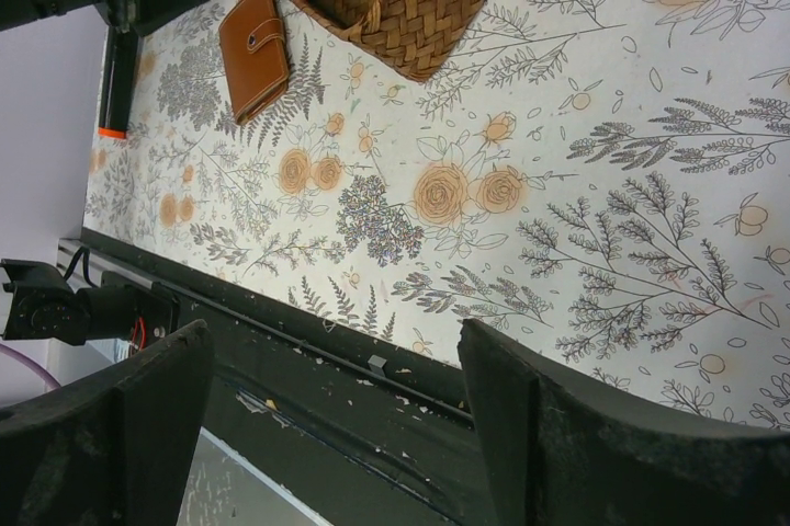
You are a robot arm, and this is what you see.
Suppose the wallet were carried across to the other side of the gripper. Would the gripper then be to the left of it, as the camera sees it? yes
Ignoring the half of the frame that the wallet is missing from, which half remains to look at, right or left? left
